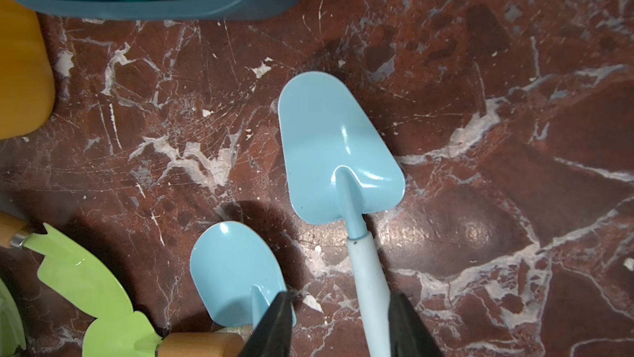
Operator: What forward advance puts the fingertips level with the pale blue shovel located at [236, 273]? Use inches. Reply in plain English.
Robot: Still 3.2 inches.
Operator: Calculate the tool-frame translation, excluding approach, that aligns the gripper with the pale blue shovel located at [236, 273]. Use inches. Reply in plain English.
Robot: It's 3.1 inches to the left and 3.2 inches down in the gripper's frame.
